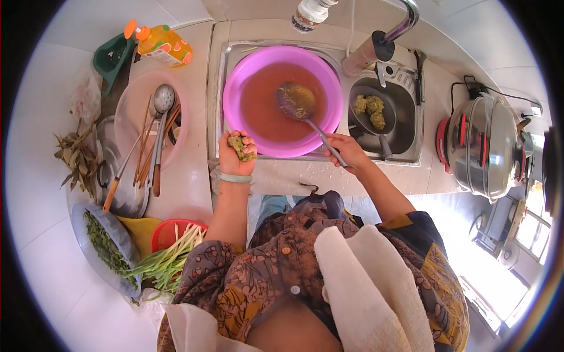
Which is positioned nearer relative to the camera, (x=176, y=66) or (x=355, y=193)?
(x=176, y=66)

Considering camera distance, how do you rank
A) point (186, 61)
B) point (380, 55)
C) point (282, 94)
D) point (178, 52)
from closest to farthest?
point (380, 55), point (178, 52), point (186, 61), point (282, 94)

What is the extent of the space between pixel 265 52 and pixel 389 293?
610 mm

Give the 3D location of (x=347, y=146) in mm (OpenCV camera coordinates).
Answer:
(155, -58, 397)

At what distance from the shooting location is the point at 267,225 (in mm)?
390

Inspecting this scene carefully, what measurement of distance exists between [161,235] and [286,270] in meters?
0.57

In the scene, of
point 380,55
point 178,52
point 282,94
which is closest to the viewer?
point 380,55

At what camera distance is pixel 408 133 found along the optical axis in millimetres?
565

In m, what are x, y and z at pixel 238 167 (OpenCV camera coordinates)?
(-0.091, -0.010, 0.389)

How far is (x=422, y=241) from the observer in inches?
8.32

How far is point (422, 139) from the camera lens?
1.646 ft

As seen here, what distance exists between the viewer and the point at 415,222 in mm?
262

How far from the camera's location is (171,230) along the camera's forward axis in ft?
1.76

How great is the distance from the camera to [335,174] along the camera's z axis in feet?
1.77

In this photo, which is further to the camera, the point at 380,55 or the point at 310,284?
the point at 380,55

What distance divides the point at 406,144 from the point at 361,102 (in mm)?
243

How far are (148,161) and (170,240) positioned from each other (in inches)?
12.77

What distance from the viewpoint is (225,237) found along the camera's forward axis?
1.084ft

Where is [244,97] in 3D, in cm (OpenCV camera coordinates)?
(-11.4, -23.6, 53.2)

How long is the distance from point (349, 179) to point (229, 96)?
448 millimetres

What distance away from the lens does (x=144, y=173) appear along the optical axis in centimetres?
39.5

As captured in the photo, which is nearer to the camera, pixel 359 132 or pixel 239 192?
pixel 239 192

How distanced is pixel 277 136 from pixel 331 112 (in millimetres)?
202
